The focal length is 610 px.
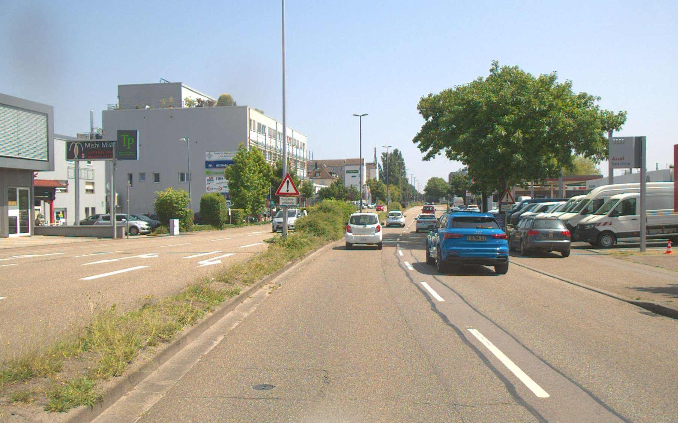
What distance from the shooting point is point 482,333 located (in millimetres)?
7914

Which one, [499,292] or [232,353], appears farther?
[499,292]

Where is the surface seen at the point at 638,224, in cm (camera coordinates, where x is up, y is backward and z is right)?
(-56, -2664, 1325)

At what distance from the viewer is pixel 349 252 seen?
80.9ft

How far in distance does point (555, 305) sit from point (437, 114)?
26867 millimetres

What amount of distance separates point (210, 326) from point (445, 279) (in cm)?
762

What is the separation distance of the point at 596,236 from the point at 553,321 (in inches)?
787

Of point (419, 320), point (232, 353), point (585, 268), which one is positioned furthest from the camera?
point (585, 268)

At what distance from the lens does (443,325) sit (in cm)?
848

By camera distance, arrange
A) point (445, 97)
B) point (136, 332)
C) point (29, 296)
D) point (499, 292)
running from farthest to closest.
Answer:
1. point (445, 97)
2. point (499, 292)
3. point (29, 296)
4. point (136, 332)

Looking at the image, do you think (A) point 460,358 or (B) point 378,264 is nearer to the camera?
(A) point 460,358

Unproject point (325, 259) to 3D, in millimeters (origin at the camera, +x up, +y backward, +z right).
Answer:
(-1568, -20736, -476)

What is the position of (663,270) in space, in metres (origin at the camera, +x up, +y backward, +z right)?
(-1.63, -17.35, 9.36)

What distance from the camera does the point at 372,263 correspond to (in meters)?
18.9

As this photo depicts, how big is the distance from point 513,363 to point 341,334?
226cm

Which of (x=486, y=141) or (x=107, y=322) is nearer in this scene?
(x=107, y=322)

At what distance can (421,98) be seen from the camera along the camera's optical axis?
1478 inches

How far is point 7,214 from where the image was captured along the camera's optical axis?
3420cm

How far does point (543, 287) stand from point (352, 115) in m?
46.7

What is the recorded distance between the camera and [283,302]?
34.1 ft

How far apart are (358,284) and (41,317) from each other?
6823mm

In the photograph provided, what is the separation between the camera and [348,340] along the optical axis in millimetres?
7414

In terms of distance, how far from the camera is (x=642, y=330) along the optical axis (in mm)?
8221
